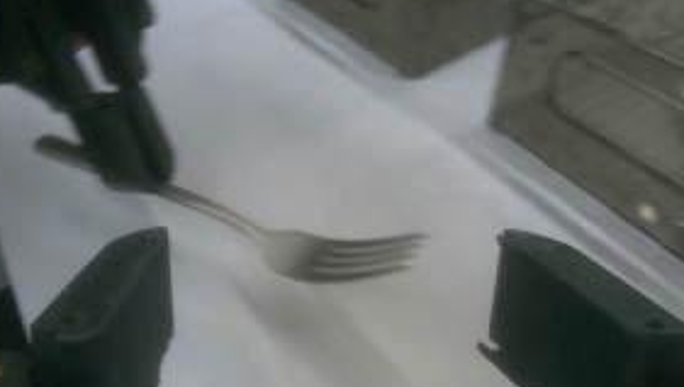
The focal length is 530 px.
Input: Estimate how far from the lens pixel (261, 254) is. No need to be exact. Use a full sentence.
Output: In camera coordinates, pixel (261, 254) has a depth of 24 centimetres.
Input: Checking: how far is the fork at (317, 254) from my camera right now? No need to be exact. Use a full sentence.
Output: The fork at (317, 254) has a depth from the camera of 24 centimetres.
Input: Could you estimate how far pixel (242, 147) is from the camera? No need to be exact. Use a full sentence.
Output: The camera depth at pixel (242, 147) is 29 centimetres.
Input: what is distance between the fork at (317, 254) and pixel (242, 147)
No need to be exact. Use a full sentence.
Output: Taking depth into account, the fork at (317, 254) and pixel (242, 147) are 9 centimetres apart.
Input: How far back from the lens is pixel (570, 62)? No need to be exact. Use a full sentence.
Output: The distance between the lens and pixel (570, 62) is 24 centimetres.
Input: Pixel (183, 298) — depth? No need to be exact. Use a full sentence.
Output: Measured from the camera, pixel (183, 298) is 22 centimetres away.
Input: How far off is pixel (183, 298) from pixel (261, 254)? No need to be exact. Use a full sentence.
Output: The real-world distance between pixel (261, 254) and pixel (183, 298) is approximately 4 centimetres.
